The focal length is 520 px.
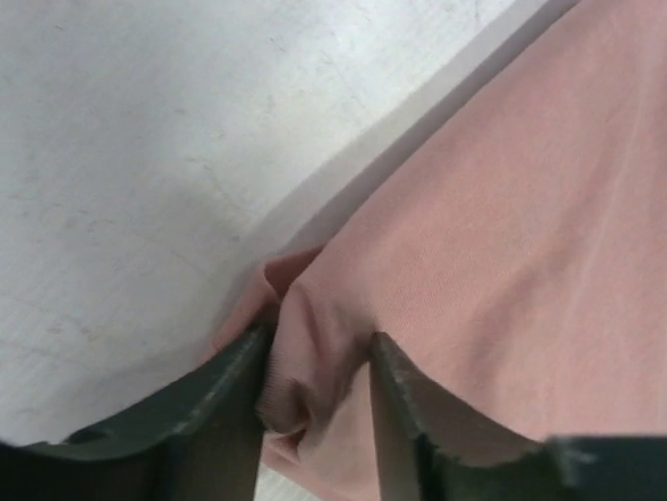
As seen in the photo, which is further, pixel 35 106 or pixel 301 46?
pixel 301 46

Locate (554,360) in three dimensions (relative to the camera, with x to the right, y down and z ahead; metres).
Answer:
(0.090, 0.045, 0.209)

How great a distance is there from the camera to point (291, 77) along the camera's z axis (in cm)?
13.8

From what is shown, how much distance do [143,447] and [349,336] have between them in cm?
9.2

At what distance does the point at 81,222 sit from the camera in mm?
122

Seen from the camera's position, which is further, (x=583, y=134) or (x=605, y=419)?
(x=605, y=419)

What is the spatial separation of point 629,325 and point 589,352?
0.087 feet

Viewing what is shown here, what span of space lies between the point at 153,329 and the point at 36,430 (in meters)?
0.038

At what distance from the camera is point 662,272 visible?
0.233 meters

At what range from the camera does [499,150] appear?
0.549 feet

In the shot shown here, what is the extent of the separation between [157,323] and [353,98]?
0.082 m

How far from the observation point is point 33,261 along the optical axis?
119 millimetres

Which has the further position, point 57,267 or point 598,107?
point 598,107

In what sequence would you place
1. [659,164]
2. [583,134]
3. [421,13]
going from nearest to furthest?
[421,13]
[583,134]
[659,164]

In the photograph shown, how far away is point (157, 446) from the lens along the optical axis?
6.6 cm

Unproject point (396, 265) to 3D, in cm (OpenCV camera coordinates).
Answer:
(1.9, 0.4, 15.6)

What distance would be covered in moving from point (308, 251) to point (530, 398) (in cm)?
11.9

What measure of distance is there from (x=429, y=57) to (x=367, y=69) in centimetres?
2.2

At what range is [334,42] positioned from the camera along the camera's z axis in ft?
0.464

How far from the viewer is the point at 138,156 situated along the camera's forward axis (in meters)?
0.124

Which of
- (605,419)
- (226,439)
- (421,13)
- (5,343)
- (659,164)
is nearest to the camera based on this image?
(226,439)

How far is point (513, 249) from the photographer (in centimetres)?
17.9

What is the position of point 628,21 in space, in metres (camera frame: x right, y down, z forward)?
(0.100, -0.078, 0.180)
